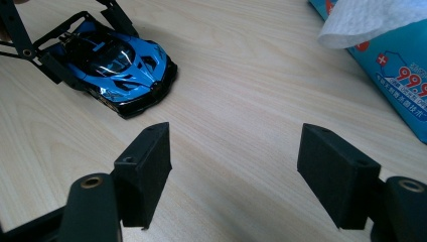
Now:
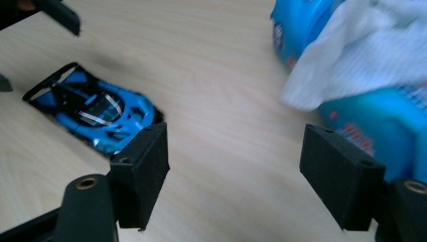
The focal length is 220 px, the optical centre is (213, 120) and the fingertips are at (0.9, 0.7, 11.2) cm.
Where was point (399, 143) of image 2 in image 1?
out of view
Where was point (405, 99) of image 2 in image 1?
out of view
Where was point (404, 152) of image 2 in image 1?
out of view
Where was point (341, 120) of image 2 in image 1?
[392, 66]
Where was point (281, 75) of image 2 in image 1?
[314, 27]
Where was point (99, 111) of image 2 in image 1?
[108, 60]
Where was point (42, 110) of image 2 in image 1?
[51, 60]
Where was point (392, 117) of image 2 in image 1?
out of view
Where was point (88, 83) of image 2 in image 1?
[96, 31]
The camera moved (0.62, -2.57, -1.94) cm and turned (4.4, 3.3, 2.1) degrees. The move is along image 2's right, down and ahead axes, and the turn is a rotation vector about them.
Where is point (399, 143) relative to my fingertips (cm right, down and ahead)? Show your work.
Same point in image 1: out of view, so can't triangulate
Depth: about 12.0 cm
Right of the camera: about 10.3 cm
Down from the camera: about 1.3 cm
Offset = (right, down, depth) - fingertips = (10.3, 1.3, 12.0) - (0.9, 0.7, 11.2) = (9.4, 0.6, 0.8) cm
Would the fingertips close on that exact spot? no
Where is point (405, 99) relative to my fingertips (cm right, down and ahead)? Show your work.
Same point in image 1: out of view, so can't triangulate
Depth: about 12.2 cm
Right of the camera: about 10.8 cm
Down from the camera: about -1.2 cm
Offset = (right, down, depth) - fingertips = (10.8, -1.2, 12.2) - (0.9, 0.7, 11.2) = (9.9, -1.9, 1.0) cm
Would the fingertips close on that exact spot? no
